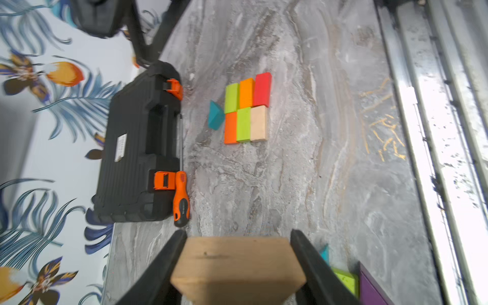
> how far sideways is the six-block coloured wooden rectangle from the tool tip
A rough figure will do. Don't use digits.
right by twelve millimetres
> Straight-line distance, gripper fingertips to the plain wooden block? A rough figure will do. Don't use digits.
twenty-nine millimetres
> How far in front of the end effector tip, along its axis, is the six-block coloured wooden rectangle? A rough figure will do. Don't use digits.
two hundred fifty-five millimetres
